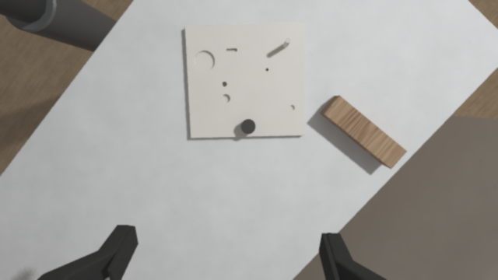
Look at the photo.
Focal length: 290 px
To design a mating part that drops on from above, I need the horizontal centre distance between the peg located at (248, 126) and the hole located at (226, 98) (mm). 59
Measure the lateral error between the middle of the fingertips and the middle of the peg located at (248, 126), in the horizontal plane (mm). 33
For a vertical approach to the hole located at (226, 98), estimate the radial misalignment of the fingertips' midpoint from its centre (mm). 85
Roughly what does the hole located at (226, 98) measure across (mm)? 14
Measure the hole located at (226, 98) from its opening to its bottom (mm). 6
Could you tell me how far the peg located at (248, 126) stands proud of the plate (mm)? 18
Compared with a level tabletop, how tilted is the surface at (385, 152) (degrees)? 0
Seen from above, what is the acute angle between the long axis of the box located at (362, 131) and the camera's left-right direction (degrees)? 39
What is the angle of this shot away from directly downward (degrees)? 8
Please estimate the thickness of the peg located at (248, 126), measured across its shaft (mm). 24
